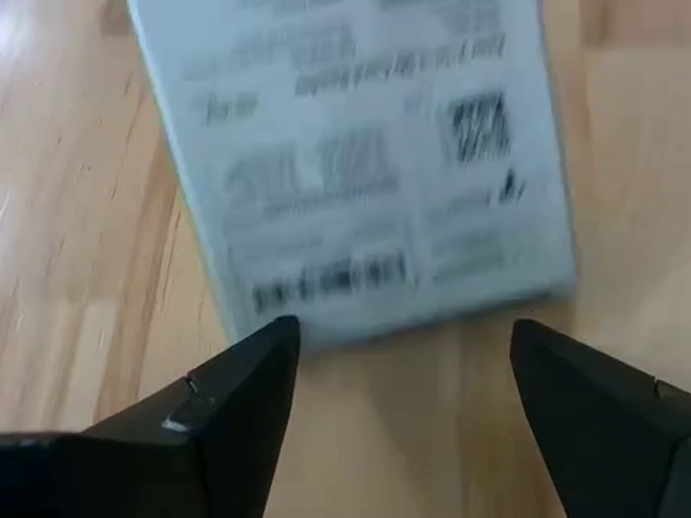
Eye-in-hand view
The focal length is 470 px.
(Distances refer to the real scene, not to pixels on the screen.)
how far pixel [362, 68] from pixel [110, 213] 90mm.
Could you estimate how far pixel [615, 449] is from the camera? 68mm.
i need the depth for pixel [110, 213] 141mm.
I want to know how far pixel [216, 114] is from the camera. 96mm.
